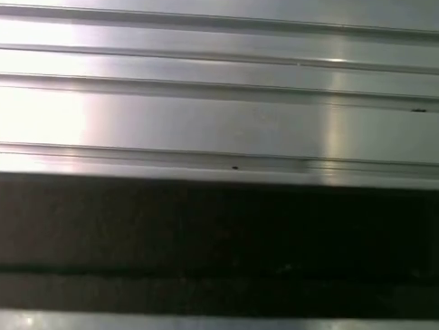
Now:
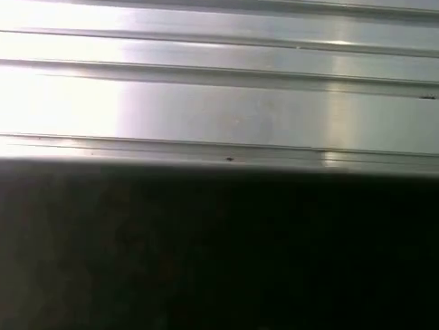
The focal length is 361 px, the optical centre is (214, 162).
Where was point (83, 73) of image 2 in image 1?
[83, 87]
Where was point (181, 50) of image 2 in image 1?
[182, 66]
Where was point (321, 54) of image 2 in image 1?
[319, 70]
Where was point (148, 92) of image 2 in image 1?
[149, 105]
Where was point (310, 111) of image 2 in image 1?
[308, 125]
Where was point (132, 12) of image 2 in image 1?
[132, 31]
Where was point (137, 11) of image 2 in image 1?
[137, 30]
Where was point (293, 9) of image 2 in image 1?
[291, 26]
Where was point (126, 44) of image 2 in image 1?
[126, 61]
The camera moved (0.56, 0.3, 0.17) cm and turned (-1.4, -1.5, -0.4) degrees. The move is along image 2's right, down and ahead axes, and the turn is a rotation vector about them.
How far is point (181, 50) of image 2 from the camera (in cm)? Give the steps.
Match in image 1: (182, 66)
Lens distortion: small
Without the rotation = (182, 66) rotated by (1.4, 1.5, 0.4) degrees = (192, 56)
Parallax in x = 192 - 181 = 11 px
Pixels from centre = 192 - 214 = -22 px
Depth = (focal length · move right - pixels from centre · move ahead) / parallax = (361 · 0.56 - (-22) · 0.17) / 11 = (202.16 - (-3.74)) / 11 = 205.9 / 11 = 18.7 cm
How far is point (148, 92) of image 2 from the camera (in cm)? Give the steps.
Match in image 1: (149, 105)
Lens distortion: small
Without the rotation = (149, 105) rotated by (1.4, 1.5, 0.4) degrees = (159, 96)
Parallax in x = 159 - 148 = 11 px
Pixels from centre = 159 - 214 = -55 px
Depth = (focal length · move right - pixels from centre · move ahead) / parallax = (361 · 0.56 - (-55) · 0.17) / 11 = (202.16 - (-9.35)) / 11 = 211.51 / 11 = 19.2 cm
